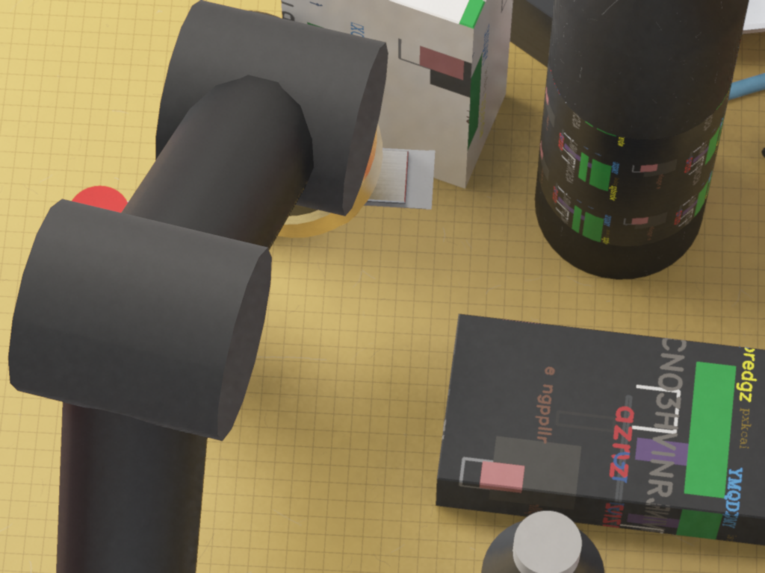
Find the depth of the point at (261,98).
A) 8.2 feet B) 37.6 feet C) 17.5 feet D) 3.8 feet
D) 3.8 feet
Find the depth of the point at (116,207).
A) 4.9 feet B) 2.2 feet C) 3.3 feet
A) 4.9 feet
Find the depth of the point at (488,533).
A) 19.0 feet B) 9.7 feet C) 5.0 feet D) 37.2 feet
C) 5.0 feet
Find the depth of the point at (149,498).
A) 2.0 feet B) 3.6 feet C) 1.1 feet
B) 3.6 feet
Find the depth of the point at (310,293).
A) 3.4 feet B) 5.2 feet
B) 5.2 feet
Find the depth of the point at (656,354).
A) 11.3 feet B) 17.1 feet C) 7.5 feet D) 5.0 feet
D) 5.0 feet
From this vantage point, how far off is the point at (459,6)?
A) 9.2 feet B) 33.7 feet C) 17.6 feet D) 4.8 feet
D) 4.8 feet
